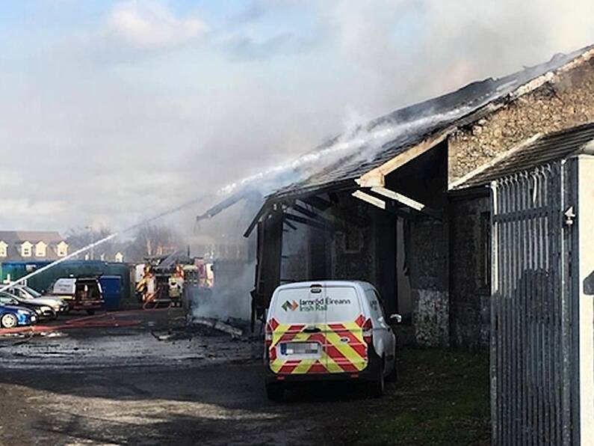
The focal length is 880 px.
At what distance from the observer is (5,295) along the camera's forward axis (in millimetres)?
34250

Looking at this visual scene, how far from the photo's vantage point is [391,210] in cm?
1805

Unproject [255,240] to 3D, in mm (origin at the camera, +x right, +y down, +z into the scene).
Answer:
(-1426, 599, 29891)

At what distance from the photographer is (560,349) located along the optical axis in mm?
6273

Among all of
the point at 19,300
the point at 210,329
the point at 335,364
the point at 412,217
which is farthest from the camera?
the point at 19,300

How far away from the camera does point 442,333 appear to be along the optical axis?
679 inches

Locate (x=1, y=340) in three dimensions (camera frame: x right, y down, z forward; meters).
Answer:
(-8.71, 3.46, 25.80)

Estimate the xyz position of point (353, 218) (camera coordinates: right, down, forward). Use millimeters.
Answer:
(1411, -122, 22078)

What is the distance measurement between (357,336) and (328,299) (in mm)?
685

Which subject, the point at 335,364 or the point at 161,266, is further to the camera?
the point at 161,266

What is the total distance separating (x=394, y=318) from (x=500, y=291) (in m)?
7.49

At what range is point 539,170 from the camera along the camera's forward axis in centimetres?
666

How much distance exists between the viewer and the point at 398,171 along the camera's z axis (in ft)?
60.1

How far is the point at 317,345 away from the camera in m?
12.4

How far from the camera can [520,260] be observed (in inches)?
273

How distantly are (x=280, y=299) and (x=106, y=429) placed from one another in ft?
10.6

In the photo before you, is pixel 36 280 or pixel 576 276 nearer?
pixel 576 276

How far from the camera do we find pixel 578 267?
6.07 meters

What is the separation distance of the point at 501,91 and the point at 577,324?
48.5 feet

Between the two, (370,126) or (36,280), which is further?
(36,280)

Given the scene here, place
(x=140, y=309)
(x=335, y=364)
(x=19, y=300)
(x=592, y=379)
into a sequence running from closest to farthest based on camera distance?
(x=592, y=379) → (x=335, y=364) → (x=19, y=300) → (x=140, y=309)

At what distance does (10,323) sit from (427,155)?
19043mm

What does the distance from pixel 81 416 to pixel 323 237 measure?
1348 centimetres
